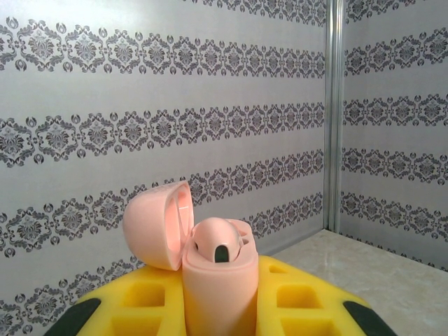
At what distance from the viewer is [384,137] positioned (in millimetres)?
703

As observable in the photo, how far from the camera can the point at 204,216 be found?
605mm

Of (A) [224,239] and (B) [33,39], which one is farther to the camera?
(B) [33,39]

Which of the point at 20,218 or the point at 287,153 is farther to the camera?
the point at 287,153

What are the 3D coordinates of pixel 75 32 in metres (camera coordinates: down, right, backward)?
(-0.213, -0.223, -0.421)

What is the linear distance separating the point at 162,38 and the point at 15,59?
23.4 centimetres

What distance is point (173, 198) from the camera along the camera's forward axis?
8.4cm

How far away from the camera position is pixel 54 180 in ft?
1.417

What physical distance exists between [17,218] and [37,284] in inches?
4.53

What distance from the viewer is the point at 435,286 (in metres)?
0.537

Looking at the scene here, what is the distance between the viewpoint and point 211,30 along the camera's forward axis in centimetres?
55.6

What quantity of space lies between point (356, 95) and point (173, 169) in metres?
0.541

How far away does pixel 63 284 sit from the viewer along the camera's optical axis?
458mm

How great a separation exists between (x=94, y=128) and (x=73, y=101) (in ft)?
0.168

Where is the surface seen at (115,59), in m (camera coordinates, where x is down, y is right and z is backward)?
(-0.187, -0.174, -0.460)

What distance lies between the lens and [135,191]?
510mm

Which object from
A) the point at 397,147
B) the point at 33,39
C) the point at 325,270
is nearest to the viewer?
the point at 33,39

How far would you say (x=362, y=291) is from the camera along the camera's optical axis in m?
0.536

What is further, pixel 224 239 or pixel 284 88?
pixel 284 88

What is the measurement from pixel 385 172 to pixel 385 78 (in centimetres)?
23.9

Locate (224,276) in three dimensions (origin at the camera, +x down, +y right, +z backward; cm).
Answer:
(2.4, 0.1, -6.3)

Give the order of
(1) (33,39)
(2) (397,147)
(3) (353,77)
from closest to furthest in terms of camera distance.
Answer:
1. (1) (33,39)
2. (2) (397,147)
3. (3) (353,77)

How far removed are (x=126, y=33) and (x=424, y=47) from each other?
0.628 m
